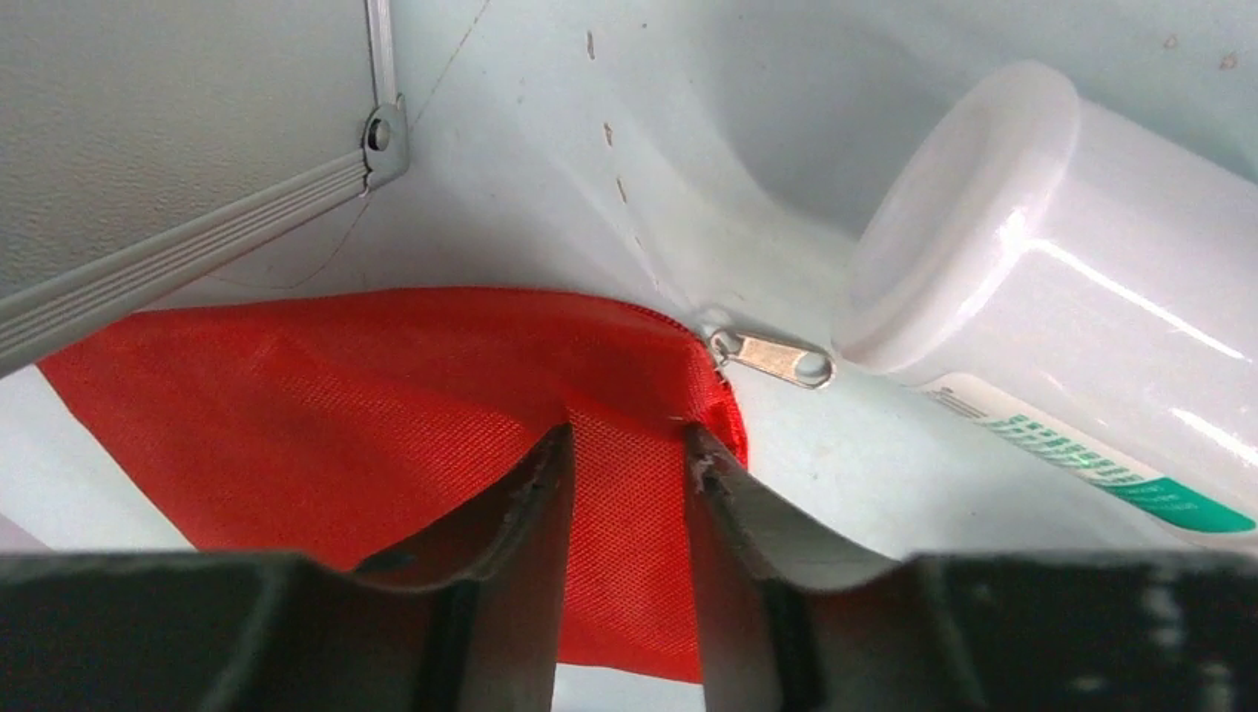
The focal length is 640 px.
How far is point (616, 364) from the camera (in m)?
0.14
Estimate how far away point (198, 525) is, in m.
0.19
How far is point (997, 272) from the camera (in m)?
0.07
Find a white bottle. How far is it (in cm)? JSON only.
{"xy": [1055, 295], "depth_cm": 7.3}
